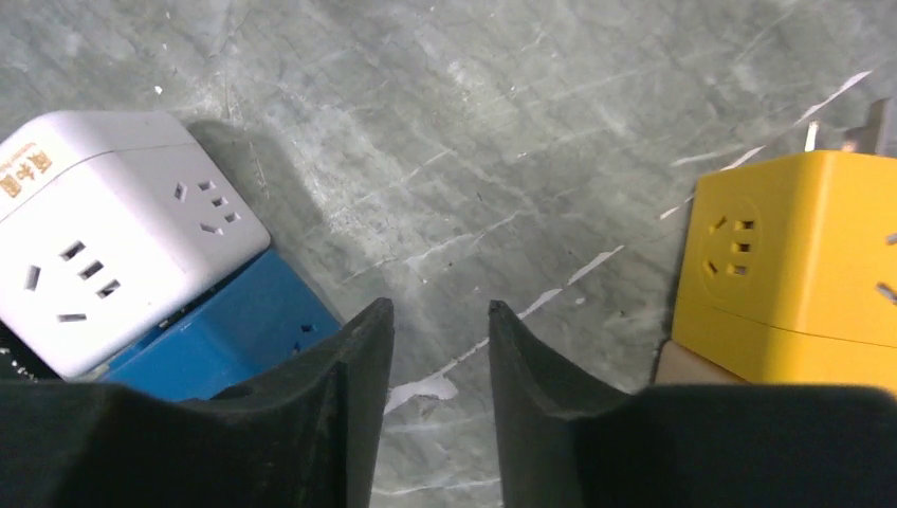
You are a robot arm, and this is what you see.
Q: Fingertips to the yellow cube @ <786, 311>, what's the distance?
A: ~9.4 centimeters
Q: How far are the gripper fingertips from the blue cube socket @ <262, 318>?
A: ~5.4 centimeters
